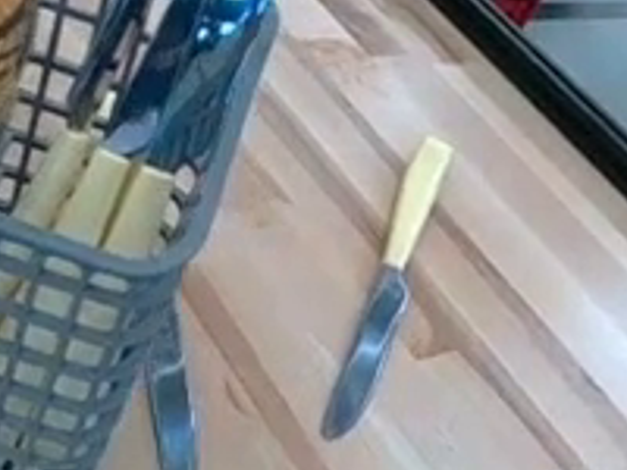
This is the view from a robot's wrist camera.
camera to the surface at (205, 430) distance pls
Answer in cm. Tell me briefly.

About 37 cm.

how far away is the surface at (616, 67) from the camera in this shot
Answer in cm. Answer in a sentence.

The camera is 256 cm from the surface at (616, 67).

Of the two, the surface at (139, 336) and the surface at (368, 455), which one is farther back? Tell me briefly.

the surface at (368, 455)

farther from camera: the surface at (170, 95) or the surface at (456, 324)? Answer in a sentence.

That's the surface at (456, 324).

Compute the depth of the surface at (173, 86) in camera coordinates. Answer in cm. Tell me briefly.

Looks like 27 cm.

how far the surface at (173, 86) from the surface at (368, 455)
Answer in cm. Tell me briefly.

approx 18 cm

